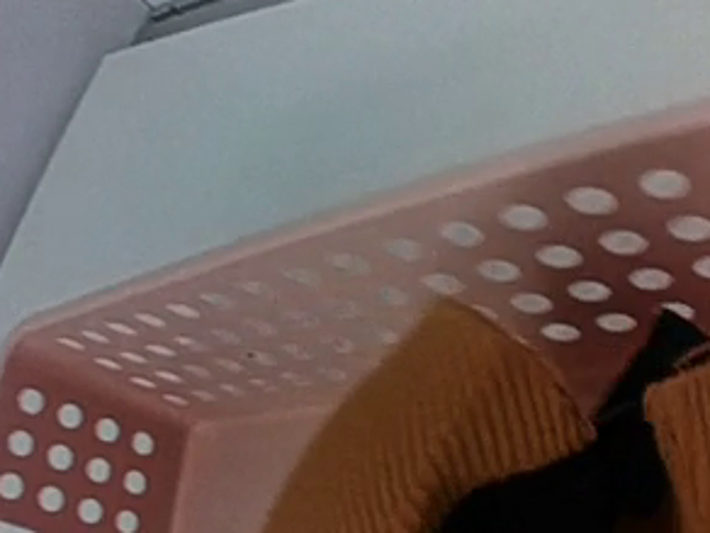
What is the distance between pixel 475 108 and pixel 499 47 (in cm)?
2.8

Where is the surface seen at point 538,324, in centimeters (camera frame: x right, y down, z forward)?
(4.5, 1.4, 19.9)

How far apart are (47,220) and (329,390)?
0.32m

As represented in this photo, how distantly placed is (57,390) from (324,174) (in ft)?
0.44

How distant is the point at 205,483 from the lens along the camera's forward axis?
0.962 feet

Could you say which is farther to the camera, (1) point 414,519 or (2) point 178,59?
(2) point 178,59

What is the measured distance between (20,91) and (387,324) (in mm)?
446

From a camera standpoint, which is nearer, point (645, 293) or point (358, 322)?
point (645, 293)

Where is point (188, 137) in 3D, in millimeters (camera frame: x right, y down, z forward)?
(-87, -68, 431)

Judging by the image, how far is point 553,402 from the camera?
4.28 inches

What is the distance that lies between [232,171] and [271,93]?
43mm

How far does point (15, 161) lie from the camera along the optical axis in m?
0.56

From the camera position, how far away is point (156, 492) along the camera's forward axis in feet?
0.95

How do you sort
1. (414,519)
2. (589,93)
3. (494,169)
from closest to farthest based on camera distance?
1. (414,519)
2. (494,169)
3. (589,93)

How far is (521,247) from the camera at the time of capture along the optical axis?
0.576ft

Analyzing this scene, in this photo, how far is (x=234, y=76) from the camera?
0.43 meters

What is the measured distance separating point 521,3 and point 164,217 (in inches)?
7.92

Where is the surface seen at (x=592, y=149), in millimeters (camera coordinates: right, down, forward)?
(42, -22, 146)

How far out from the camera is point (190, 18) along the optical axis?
55.0 centimetres

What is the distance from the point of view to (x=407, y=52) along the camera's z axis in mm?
337

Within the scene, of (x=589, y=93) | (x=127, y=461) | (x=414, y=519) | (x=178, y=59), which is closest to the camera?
(x=414, y=519)

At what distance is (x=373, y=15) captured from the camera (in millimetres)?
368
